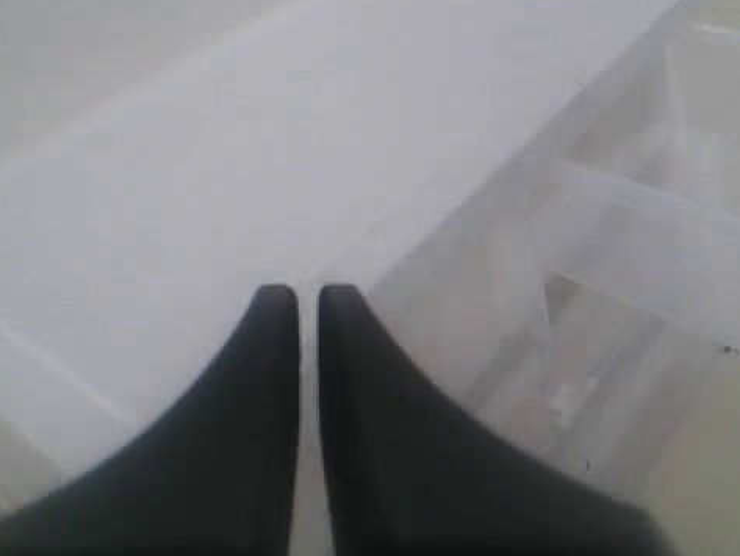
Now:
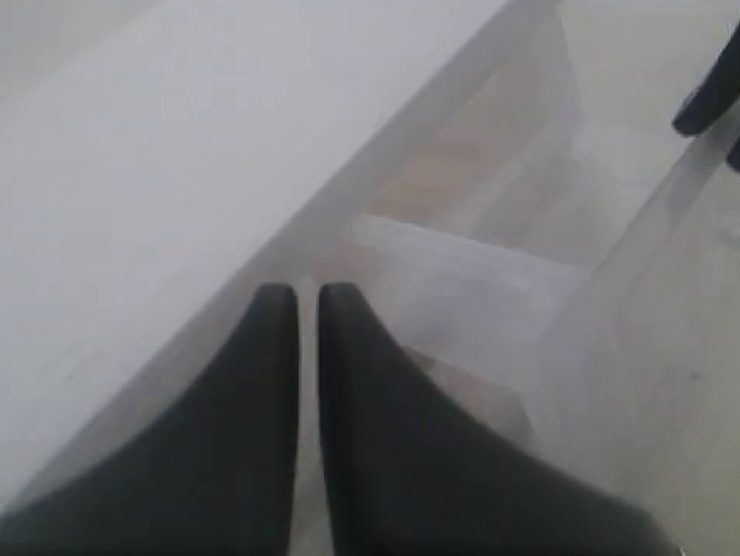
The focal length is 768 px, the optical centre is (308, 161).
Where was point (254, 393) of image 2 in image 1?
on the gripper
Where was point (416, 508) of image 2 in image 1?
on the gripper
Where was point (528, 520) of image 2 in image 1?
on the gripper
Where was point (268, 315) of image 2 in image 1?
on the gripper
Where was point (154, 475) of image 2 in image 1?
on the gripper
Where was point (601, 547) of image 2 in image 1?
on the gripper
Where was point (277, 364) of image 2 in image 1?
on the gripper
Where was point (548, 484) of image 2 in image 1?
on the gripper
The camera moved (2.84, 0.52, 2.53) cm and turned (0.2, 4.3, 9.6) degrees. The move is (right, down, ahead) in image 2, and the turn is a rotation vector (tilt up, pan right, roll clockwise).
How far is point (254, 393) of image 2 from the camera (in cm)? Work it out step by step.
Match in image 1: it moves with the camera, so can't triangulate
Estimated depth: about 8.5 cm
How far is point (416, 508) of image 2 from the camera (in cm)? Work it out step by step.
Match in image 1: it moves with the camera, so can't triangulate
Estimated depth: about 6.0 cm
